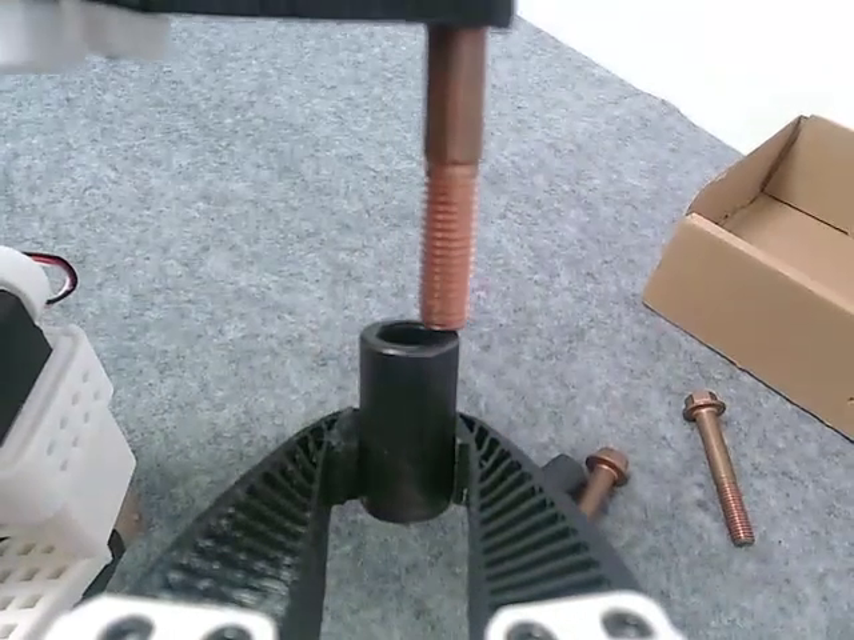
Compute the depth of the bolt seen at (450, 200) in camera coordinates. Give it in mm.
113mm.
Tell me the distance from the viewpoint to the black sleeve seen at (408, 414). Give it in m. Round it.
About 0.12m from the camera.
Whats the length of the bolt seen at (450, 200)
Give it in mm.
About 56mm, I think.
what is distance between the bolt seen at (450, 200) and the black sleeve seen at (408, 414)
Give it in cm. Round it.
About 4cm, straight-line.
